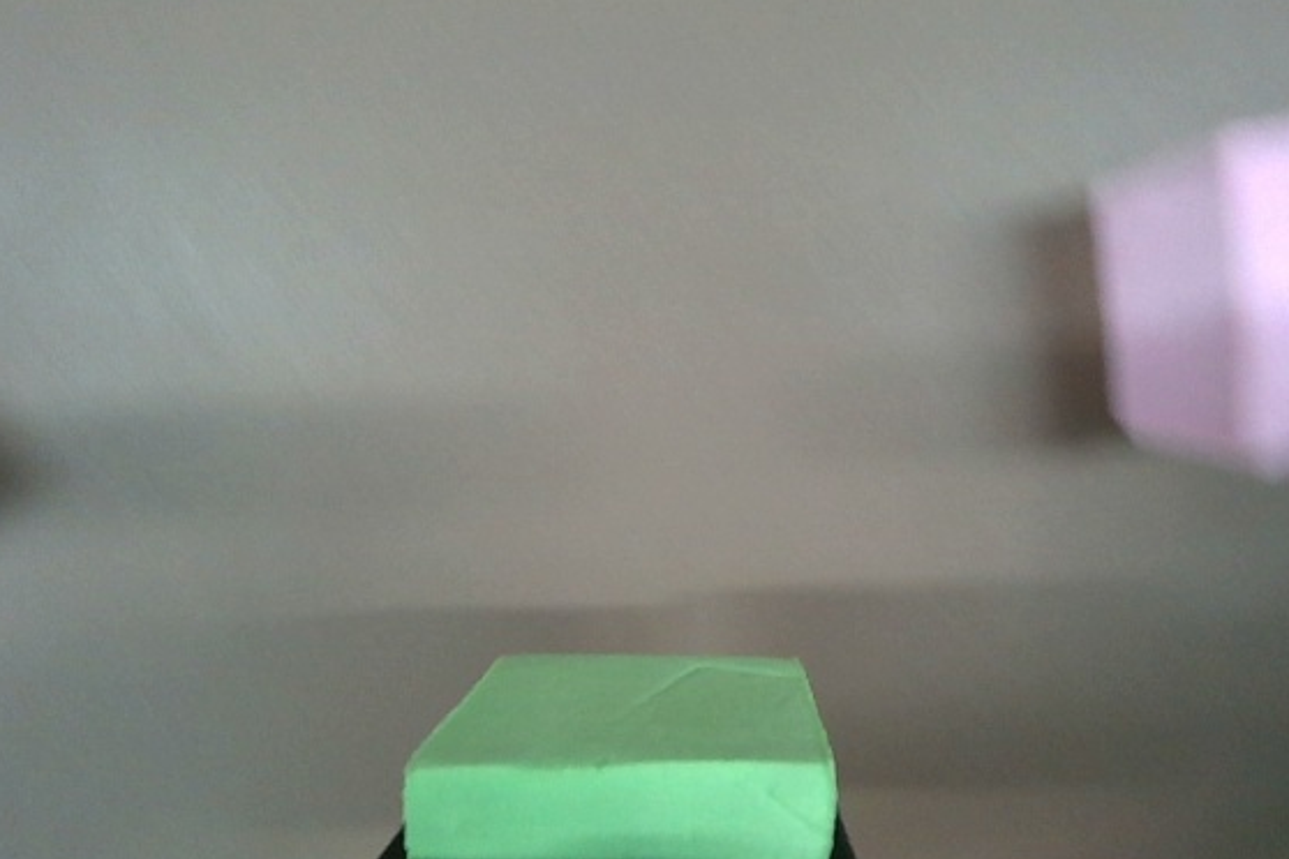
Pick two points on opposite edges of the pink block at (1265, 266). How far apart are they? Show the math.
Actual size ≈ 9.0 cm
Opposite edges: (1251, 123), (1287, 475)
Size in the image = √((1287 - 1251)² + (475 - 123)²) = 354 px
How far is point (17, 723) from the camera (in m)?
0.260
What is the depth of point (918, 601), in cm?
24.7
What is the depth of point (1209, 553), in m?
0.243
